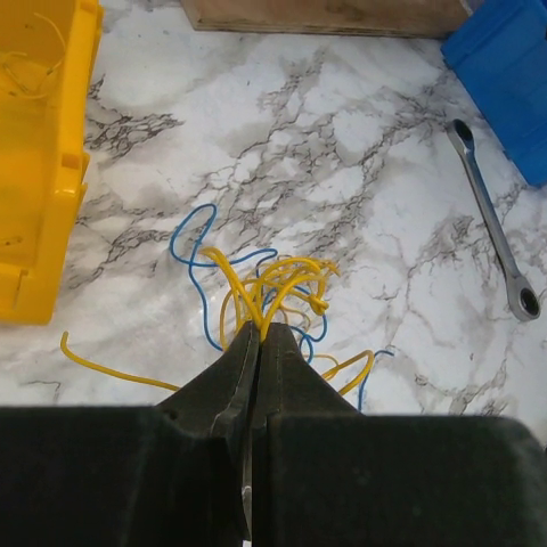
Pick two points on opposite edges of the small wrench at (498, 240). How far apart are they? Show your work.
Physical size: about 22.5 cm
Edges: (452, 123), (530, 319)
Size in the image = sqrt((530 - 452)^2 + (319 - 123)^2) = 211 px
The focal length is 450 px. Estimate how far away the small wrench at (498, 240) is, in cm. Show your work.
Depth = focal length * physical size / size in the image = 450 * 22.5 / 211 = 48.0 cm
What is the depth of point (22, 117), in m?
0.254
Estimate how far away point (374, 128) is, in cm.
42.8
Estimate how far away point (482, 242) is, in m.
0.454
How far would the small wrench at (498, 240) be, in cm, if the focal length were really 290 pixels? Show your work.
Depth = focal length * physical size / size in the image = 290 * 22.5 / 211 = 30.9 cm
